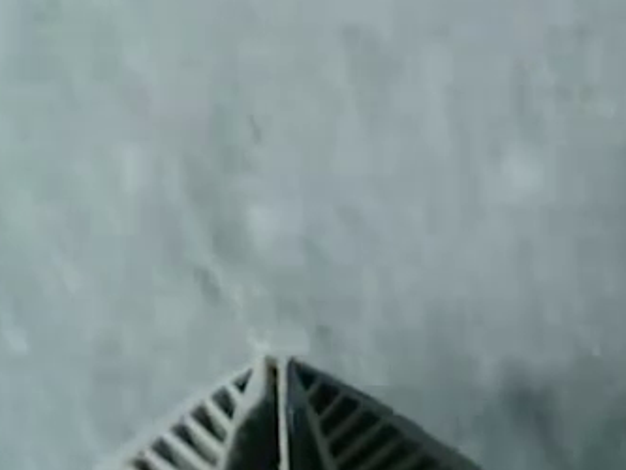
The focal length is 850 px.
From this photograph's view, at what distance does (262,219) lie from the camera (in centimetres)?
18.3

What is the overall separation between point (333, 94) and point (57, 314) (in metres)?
0.076

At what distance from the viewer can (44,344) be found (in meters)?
0.183

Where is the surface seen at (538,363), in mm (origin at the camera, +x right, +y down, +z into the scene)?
(44, 25, 166)

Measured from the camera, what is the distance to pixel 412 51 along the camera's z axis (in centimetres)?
18.7

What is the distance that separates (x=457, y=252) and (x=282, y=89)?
5.4 cm

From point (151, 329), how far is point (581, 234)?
3.57 inches

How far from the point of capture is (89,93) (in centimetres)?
19.7

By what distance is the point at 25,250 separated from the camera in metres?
0.189

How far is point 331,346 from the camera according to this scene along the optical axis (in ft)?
0.567

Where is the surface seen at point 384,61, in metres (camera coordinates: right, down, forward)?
(0.016, -0.038, 0.188)

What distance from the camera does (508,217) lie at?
17.4cm

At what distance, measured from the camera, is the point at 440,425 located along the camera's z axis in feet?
0.544

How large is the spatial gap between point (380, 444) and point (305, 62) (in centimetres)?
10.8

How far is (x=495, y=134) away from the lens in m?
0.179

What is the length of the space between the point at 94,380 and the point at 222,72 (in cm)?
7.3

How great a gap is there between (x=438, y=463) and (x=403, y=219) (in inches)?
3.34

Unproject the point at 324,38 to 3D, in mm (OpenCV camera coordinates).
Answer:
(3, -44, 192)
